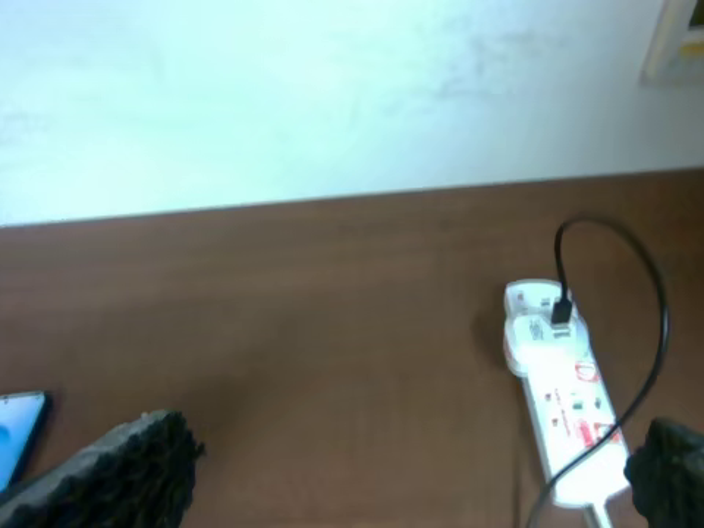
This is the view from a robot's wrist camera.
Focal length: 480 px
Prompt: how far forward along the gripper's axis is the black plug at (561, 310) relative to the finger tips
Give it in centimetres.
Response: 27.5

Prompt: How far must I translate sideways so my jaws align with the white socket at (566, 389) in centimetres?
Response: 12.5 to the right

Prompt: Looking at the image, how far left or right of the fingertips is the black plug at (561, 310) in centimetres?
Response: 11.7 to the right

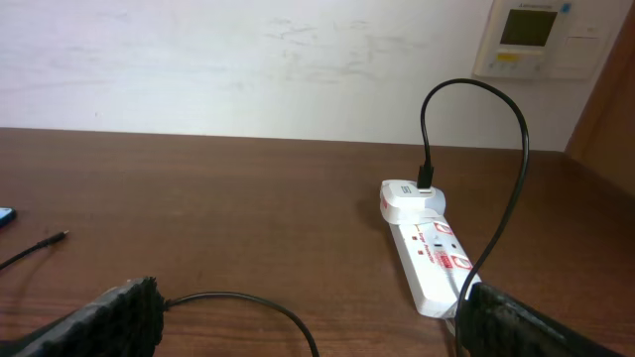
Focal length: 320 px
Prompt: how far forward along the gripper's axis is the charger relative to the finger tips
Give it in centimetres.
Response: 15.0

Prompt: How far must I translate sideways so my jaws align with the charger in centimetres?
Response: 6.1 to the left

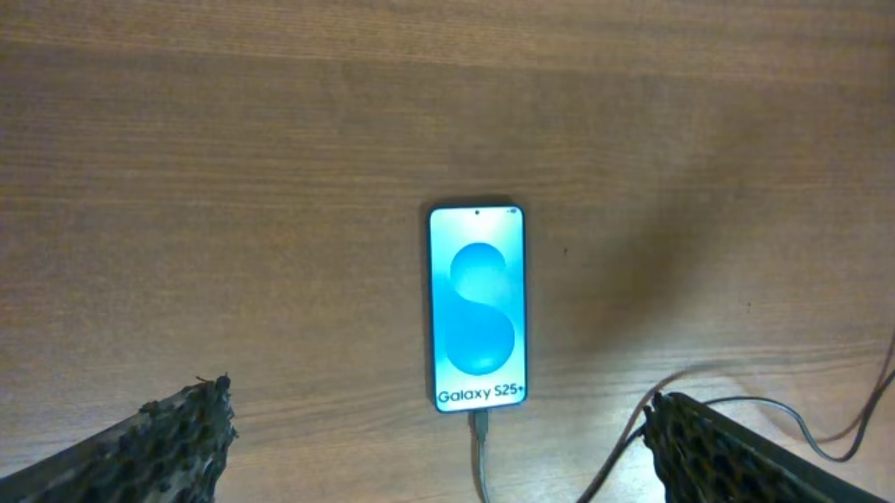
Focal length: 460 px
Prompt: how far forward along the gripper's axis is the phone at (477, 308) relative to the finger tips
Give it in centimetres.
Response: 22.1

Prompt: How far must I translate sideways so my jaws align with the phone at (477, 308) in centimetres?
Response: 2.2 to the right

